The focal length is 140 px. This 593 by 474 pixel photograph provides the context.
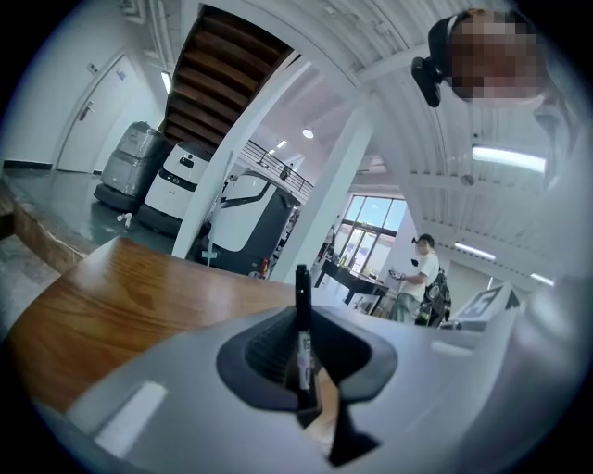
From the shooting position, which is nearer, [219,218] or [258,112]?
[258,112]

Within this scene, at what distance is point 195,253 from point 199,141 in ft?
6.44

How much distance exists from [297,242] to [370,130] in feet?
4.72

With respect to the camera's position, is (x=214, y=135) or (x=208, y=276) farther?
(x=214, y=135)

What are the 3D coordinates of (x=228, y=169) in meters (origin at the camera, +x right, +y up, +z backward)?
(-0.509, 0.485, -0.888)

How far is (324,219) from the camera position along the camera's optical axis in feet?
3.81

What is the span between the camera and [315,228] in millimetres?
1133

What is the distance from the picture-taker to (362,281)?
4.144ft

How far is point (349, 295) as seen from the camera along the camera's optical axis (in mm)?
1229

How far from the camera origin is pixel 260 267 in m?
1.38

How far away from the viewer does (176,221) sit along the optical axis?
1.27 metres

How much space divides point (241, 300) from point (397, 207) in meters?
7.07

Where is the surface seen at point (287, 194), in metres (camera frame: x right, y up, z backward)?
(-0.116, 0.430, -1.385)

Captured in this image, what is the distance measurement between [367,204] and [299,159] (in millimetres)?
4243

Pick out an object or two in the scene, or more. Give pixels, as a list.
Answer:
- marker [301, 338]

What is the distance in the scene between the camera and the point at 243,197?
1.23 meters

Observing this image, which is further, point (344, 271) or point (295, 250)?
point (344, 271)

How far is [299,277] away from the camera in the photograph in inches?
4.13
